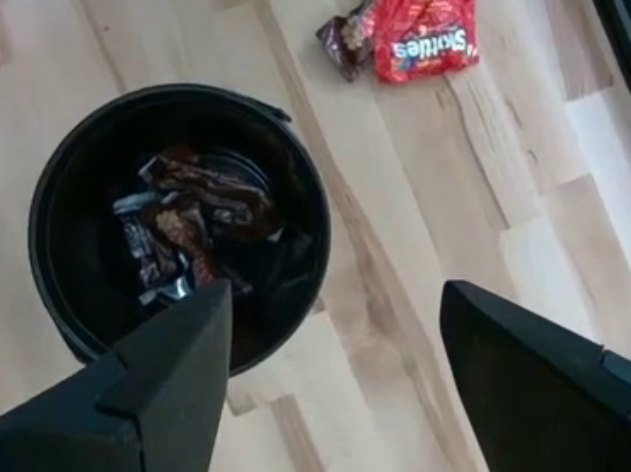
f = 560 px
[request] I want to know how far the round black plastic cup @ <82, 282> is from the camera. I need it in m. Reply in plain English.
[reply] Maybe 0.314 meters.
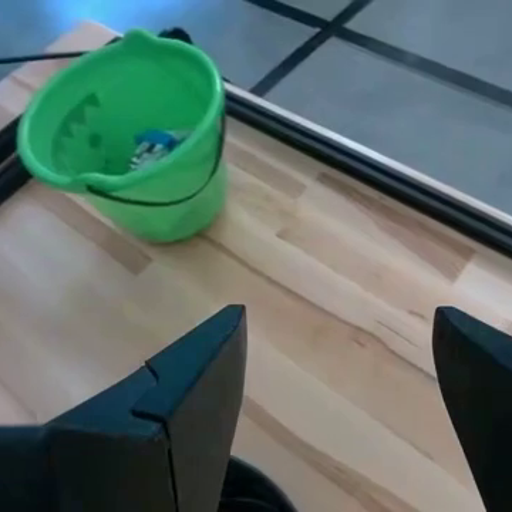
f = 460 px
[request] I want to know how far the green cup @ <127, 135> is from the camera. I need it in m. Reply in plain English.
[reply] Maybe 0.459 meters.
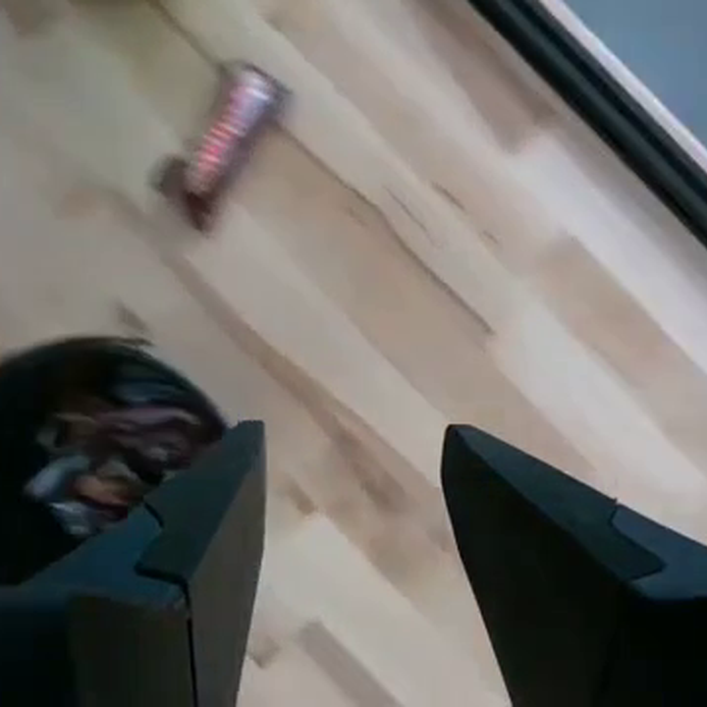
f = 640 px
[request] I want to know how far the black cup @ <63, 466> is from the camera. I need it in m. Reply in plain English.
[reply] Maybe 0.343 meters.
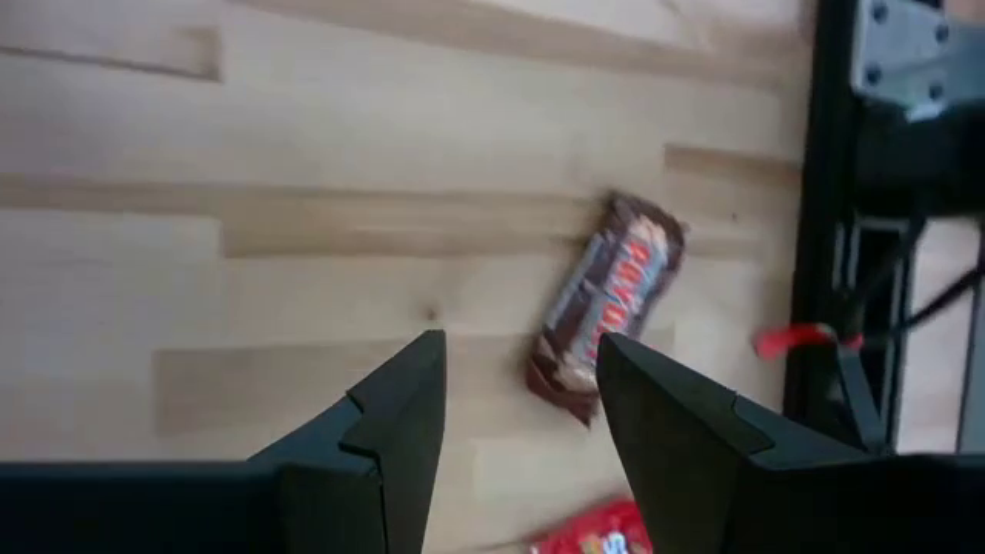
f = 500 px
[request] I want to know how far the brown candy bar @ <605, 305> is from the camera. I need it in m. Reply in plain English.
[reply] Maybe 0.206 meters.
